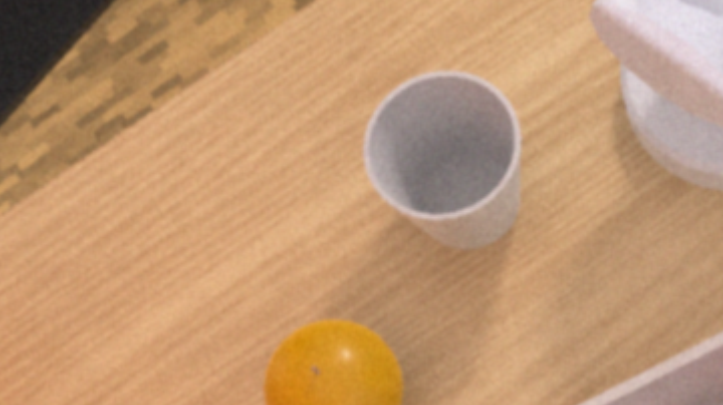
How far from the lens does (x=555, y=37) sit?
1147mm

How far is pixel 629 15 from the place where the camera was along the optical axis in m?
0.951

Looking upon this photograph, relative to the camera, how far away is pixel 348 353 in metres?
1.034

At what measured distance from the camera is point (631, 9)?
37.15 inches

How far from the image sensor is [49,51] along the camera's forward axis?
2039mm
